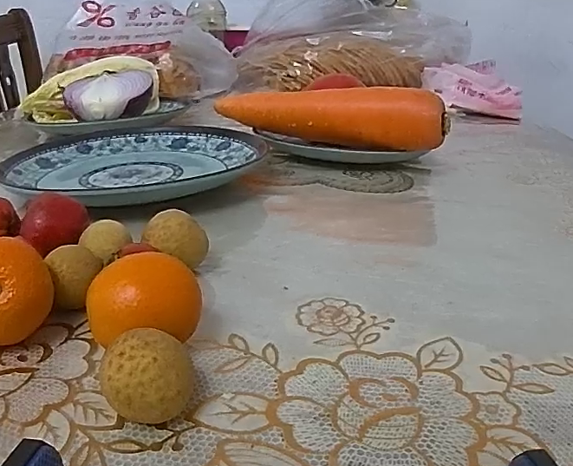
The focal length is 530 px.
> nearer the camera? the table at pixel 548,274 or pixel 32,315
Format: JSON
{"answer": "pixel 32,315"}
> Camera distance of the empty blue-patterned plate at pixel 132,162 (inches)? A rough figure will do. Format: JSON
{"answer_in": 14}
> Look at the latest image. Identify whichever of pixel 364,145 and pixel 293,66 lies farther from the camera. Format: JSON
{"answer": "pixel 293,66"}
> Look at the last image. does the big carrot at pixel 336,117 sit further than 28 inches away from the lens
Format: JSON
{"answer": false}
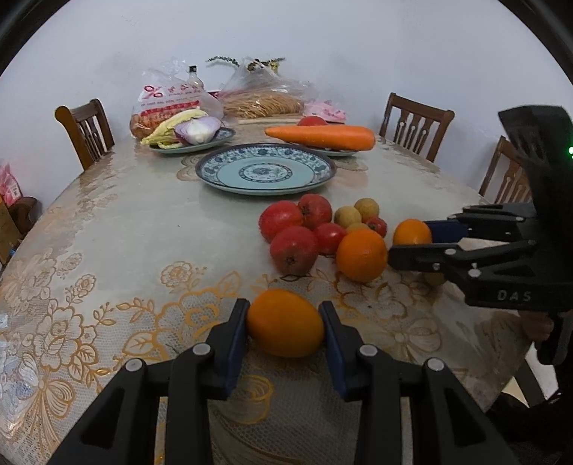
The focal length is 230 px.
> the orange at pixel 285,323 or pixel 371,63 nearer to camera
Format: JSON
{"answer": "orange at pixel 285,323"}
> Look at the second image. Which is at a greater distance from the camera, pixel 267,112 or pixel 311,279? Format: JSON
{"answer": "pixel 267,112"}
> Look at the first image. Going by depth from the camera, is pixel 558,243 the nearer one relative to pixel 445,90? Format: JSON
{"answer": true}
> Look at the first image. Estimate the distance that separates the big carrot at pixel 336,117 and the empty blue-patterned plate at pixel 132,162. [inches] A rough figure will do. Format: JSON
{"answer_in": 6}
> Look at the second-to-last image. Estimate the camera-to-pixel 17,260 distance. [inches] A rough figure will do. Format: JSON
{"answer_in": 6}
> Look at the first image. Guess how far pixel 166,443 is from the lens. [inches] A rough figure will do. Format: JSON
{"answer_in": 5}
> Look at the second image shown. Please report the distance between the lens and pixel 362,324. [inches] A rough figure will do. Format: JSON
{"answer_in": 5}
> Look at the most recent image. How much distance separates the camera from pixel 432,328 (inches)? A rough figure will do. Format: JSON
{"answer_in": 5}
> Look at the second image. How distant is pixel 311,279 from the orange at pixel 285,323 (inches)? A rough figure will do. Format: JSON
{"answer_in": 3}
